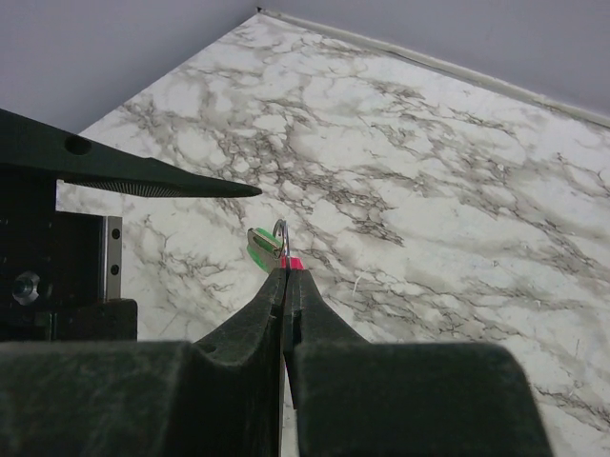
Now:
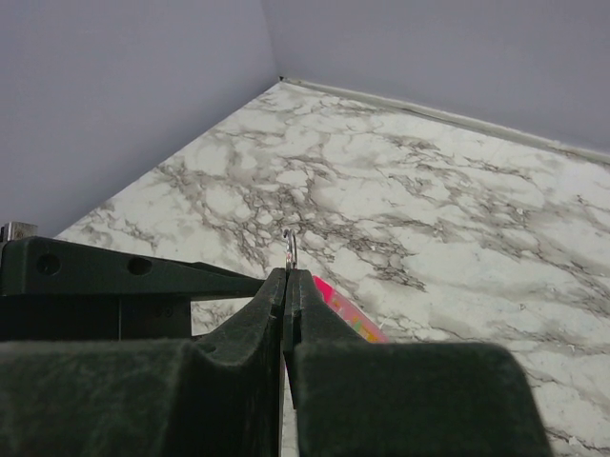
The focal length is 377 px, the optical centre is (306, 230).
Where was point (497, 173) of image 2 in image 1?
[481, 127]
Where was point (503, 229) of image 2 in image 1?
[483, 186]
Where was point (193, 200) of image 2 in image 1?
[164, 144]
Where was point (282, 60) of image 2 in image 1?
out of view
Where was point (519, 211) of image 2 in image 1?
[500, 167]
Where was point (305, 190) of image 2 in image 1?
[284, 137]
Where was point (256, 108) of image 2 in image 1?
[232, 42]
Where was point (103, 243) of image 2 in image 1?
[66, 188]
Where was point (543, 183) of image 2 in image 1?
[526, 139]
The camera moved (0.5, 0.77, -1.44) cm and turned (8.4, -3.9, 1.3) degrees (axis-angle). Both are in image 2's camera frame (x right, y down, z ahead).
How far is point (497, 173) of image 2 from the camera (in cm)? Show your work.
Same point in image 1: (481, 127)
Lens distortion: small
Corrected for the turn = (481, 127) rotated by (-8.4, 3.9, -1.3) degrees = (506, 178)
Parallax in x = 506 - 497 = 9 px, too small to triangulate
Estimated depth ≈ 55.7 cm
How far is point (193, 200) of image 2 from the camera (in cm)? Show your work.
Same point in image 1: (164, 144)
Lens distortion: small
Corrected for the turn = (164, 144) rotated by (-8.4, 3.9, -1.3) degrees = (194, 205)
Parallax in y = 205 - 200 = 5 px, too small to triangulate
Estimated depth ≈ 63.1 cm
